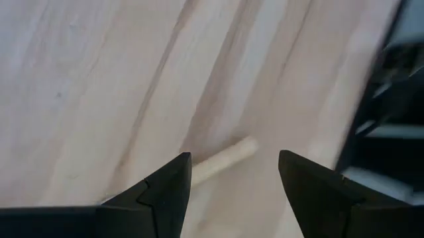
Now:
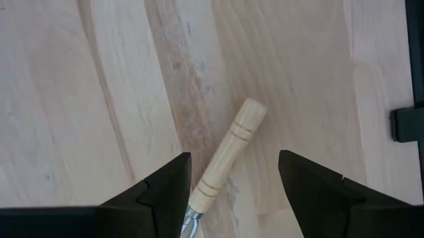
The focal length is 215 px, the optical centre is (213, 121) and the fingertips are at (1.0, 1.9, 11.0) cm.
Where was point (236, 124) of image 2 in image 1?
[234, 149]
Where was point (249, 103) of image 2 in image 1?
[250, 139]
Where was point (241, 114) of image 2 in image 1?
[241, 144]
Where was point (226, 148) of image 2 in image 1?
[219, 161]
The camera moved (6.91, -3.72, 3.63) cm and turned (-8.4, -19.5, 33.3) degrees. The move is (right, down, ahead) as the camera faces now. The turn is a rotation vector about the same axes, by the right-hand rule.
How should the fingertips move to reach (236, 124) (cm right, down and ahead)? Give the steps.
In image 1: (234, 149)
Lens distortion: small
With the camera's turn undone = (234, 149) rotated by (8.4, 19.5, -33.3) degrees = (313, 80)
Shift in x = 313 - 236 = 77 px
Pixels from centre = 313 - 213 = 100 px
Depth = (focal length * move right - pixels from centre * move ahead) / shift = (215 * 6.91 - 100 * 3.63) / 77 = (1485.65 - 363) / 77 = 1122.65 / 77 = 14.6 cm
Right of the camera = (x - centre x) * depth / focal length = (236 - 213) * 14.6 / 215 = 1.6 cm
Down from the camera = (y - centre y) * depth / focal length = (124 - 121) * 14.6 / 215 = 0.2 cm
From the fingertips = (right, down, depth) - fingertips = (1.6, 0.2, 14.6) - (1.0, 1.9, 11.0) = (0.6, -1.7, 3.6) cm
Would closing now pinch that exact spot? no
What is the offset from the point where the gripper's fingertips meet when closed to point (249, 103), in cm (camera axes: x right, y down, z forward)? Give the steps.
In image 1: (250, 139)
Lens distortion: small
With the camera's turn undone = (250, 139) rotated by (8.4, 19.5, -33.3) degrees = (325, 60)
Shift in x = 325 - 249 = 76 px
Pixels from centre = 325 - 213 = 112 px
Depth = (focal length * move right - pixels from centre * move ahead) / shift = (215 * 6.91 - 112 * 3.63) / 76 = (1485.65 - 406.56) / 76 = 1079.09 / 76 = 14.2 cm
Right of the camera = (x - centre x) * depth / focal length = (249 - 213) * 14.2 / 215 = 2.4 cm
Down from the camera = (y - centre y) * depth / focal length = (103 - 121) * 14.2 / 215 = -1.2 cm
From the fingertips = (right, down, depth) - fingertips = (2.4, -1.2, 14.2) - (1.0, 1.9, 11.0) = (1.4, -3.1, 3.2) cm
Would closing now pinch that exact spot? no
